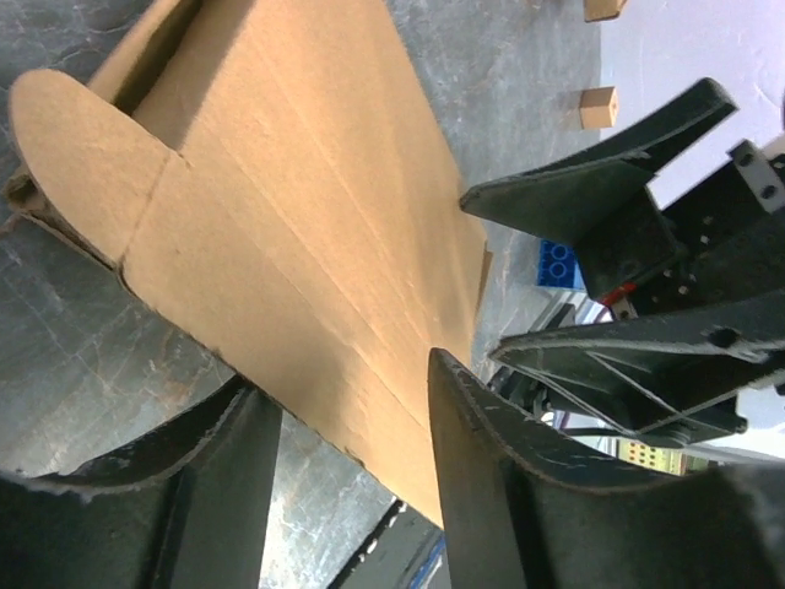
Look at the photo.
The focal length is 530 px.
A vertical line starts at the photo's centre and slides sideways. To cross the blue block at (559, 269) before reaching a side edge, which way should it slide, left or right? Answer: right
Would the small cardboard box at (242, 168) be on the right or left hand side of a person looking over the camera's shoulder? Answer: left
